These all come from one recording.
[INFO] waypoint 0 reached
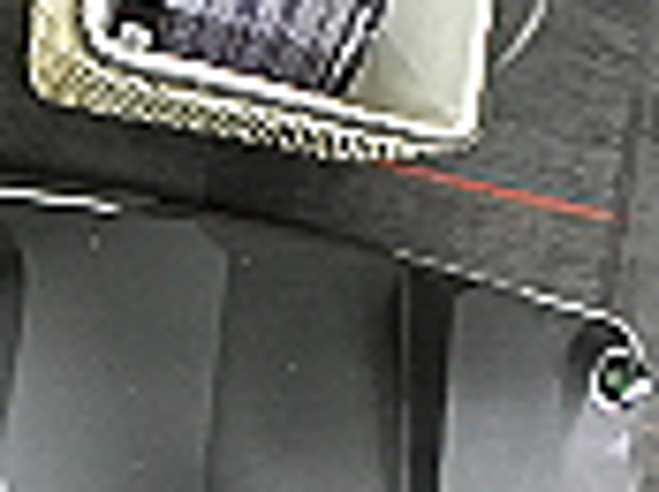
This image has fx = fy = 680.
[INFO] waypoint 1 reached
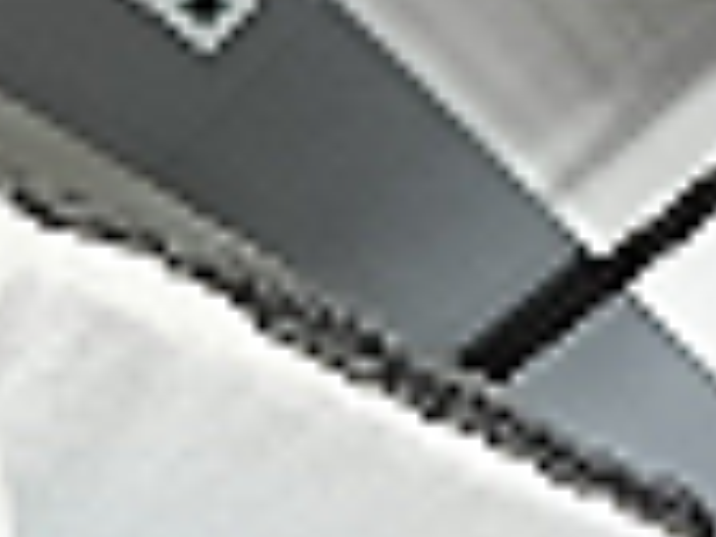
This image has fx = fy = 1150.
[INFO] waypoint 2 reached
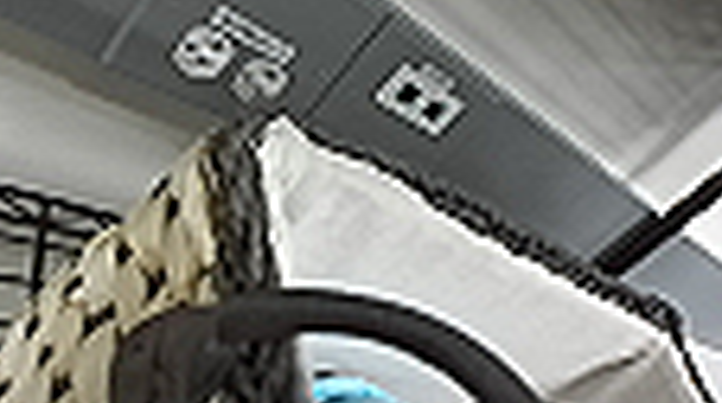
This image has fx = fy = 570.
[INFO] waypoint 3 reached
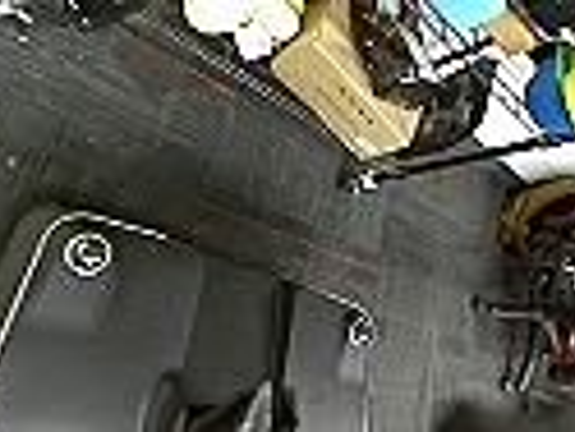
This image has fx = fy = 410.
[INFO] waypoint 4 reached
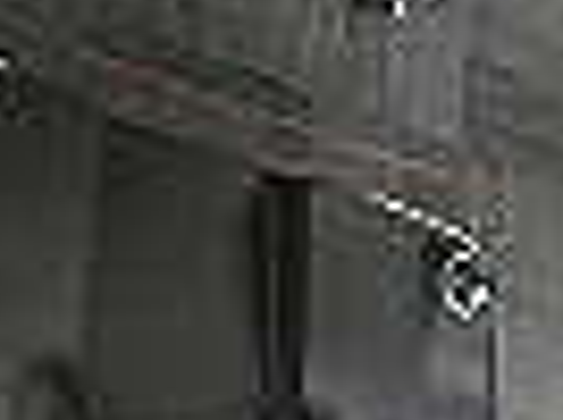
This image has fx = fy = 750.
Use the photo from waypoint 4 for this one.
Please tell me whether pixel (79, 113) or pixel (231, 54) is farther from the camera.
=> pixel (231, 54)
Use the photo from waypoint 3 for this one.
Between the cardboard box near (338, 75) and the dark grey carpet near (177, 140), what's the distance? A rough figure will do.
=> 394 millimeters
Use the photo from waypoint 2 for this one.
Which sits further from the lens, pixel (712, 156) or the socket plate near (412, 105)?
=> pixel (712, 156)
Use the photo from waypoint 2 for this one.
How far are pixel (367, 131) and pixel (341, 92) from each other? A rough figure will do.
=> 41 millimeters
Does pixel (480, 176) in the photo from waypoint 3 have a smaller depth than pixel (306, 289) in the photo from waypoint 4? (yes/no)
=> no
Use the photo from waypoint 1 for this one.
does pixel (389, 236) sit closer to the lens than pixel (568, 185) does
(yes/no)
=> yes
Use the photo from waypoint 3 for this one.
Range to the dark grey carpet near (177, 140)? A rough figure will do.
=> 963 millimeters
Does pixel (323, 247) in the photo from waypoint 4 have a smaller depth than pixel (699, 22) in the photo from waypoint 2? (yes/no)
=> no
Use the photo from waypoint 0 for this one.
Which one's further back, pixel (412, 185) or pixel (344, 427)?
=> pixel (412, 185)
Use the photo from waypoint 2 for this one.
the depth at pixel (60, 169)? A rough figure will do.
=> 423 millimeters
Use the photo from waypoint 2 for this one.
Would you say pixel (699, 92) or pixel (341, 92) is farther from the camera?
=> pixel (699, 92)
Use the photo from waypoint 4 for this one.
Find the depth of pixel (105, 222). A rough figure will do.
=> 551 millimeters
